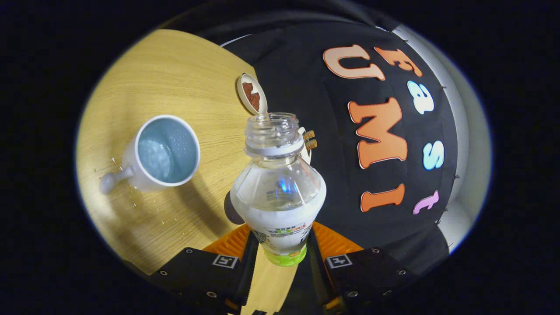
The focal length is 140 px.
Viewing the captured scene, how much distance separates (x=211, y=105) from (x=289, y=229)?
386 millimetres

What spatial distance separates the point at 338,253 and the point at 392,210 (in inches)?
33.80

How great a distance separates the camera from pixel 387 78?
485 mm

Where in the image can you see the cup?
(163, 152)

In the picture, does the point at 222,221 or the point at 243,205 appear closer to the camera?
the point at 243,205

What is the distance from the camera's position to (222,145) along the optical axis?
1.116 feet

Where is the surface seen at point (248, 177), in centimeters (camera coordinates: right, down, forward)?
(-2.1, 1.0, 8.5)

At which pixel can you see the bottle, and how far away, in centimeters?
[278, 193], 7.8 centimeters

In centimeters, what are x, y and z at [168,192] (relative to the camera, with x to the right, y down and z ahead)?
(-19.7, 5.8, 18.0)

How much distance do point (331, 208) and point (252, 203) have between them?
0.74 metres

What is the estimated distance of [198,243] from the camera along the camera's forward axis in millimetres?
194

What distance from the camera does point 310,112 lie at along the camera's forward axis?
63.6 centimetres

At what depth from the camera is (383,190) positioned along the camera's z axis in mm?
622

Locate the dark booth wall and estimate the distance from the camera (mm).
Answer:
[297,70], 597 mm

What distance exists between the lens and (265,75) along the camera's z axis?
64.4 cm

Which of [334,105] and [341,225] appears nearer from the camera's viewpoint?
[334,105]

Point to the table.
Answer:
(175,78)

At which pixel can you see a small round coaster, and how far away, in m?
[253, 94], 0.511 m

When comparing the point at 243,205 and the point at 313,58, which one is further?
the point at 313,58

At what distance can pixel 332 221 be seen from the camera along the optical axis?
733 millimetres

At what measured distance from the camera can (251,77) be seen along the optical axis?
0.50 m

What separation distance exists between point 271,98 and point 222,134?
0.44 metres
